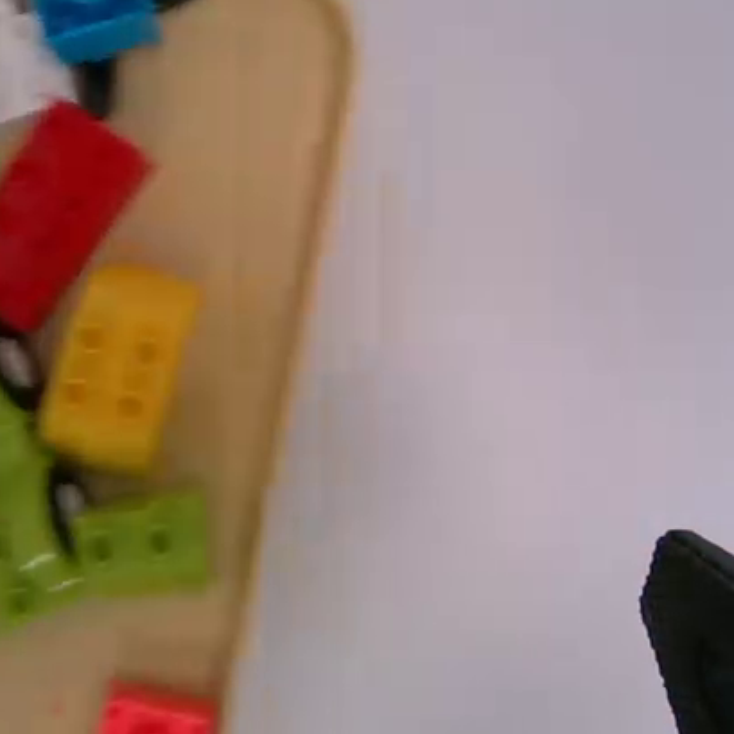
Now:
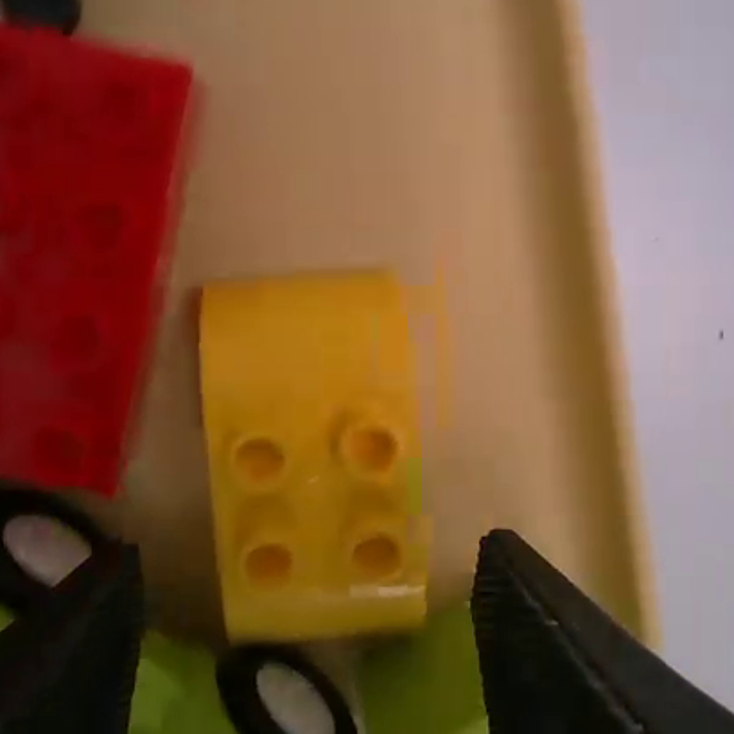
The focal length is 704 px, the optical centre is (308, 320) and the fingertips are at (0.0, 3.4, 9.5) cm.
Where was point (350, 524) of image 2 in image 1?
[123, 387]
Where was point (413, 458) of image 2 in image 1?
[167, 366]
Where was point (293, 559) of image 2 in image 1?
[88, 394]
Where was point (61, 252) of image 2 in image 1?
[51, 209]
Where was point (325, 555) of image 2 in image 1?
[104, 398]
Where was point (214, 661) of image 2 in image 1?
[44, 462]
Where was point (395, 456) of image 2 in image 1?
[158, 360]
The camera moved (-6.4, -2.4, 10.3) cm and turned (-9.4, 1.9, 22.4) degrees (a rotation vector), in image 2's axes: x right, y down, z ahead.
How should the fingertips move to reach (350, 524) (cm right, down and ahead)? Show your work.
In image 1: (123, 387)
Lens distortion: small
With the camera's turn undone = (123, 387) rotated by (9.4, -1.9, -22.4) degrees = (118, 344)
Shift in x = 118 − 350 = -232 px
Pixels from centre = 118 − 308 = -190 px
Depth = (focal length × move right − pixels from centre × move ahead) ÷ shift = (704 × (-6.4) − (-190) × 10.3) ÷ (-232) = (-4505.6 − (-1957)) ÷ (-232) = -2548.6 ÷ (-232) = 11.0 cm
Right of the camera = (x − centre x) × depth ÷ focal length = (350 − 308) × 11.0 ÷ 704 = 0.7 cm
Down from the camera = (y − centre y) × depth ÷ focal length = (524 − 320) × 11.0 ÷ 704 = 3.2 cm
Offset = (right, down, depth) − fingertips = (0.7, 3.2, 11.0) − (0.0, 3.4, 9.5) = (0.7, -0.2, 1.5) cm
Between the fingers? maybe
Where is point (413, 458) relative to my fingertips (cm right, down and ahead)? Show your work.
In image 1: (167, 366)
Lens distortion: small
With the camera's turn undone = (167, 366) rotated by (9.4, -1.9, -22.4) degrees = (150, 308)
Shift in x = 150 − 413 = -263 px
Pixels from centre = 150 − 308 = -158 px
Depth = (focal length × move right − pixels from centre × move ahead) ÷ shift = (704 × (-6.4) − (-158) × 10.3) ÷ (-263) = (-4505.6 − (-1627.4)) ÷ (-263) = -2878.2 ÷ (-263) = 10.9 cm
Right of the camera = (x − centre x) × depth ÷ focal length = (413 − 308) × 10.9 ÷ 704 = 1.6 cm
Down from the camera = (y − centre y) × depth ÷ focal length = (458 − 320) × 10.9 ÷ 704 = 2.1 cm
Offset = (right, down, depth) − fingertips = (1.6, 2.1, 10.9) − (0.0, 3.4, 9.5) = (1.6, -1.3, 1.4) cm
Between the fingers? no
